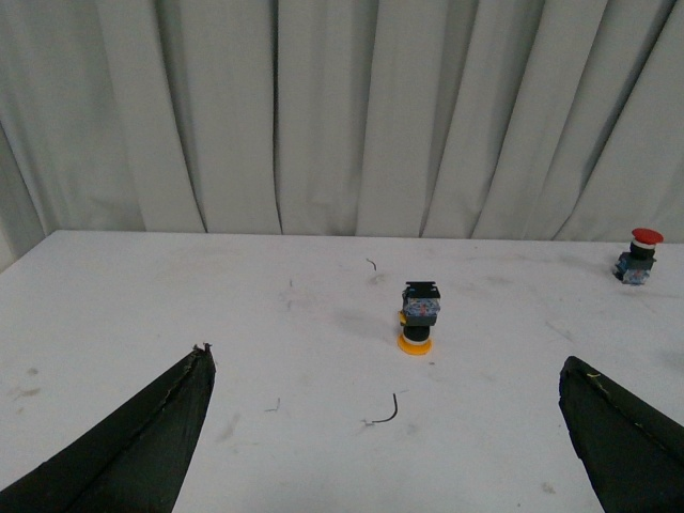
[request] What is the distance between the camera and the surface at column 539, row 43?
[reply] The surface at column 539, row 43 sits 51.9cm from the camera.
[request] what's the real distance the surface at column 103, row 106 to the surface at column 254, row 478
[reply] A straight line from the surface at column 103, row 106 to the surface at column 254, row 478 would be 51.5cm long.
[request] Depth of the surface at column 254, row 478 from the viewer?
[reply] In camera coordinates, the surface at column 254, row 478 has a depth of 34.1cm.
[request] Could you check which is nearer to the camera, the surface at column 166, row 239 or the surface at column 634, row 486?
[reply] Between the surface at column 634, row 486 and the surface at column 166, row 239, the nearer to the camera turns out to be the surface at column 634, row 486.
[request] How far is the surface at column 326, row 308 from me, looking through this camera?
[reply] In this image, the depth of the surface at column 326, row 308 is roughly 53.9cm.
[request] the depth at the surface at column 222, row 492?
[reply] From the lens, the surface at column 222, row 492 is about 33.0cm away.
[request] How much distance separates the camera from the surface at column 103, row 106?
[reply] The camera is separated from the surface at column 103, row 106 by 57.2cm.
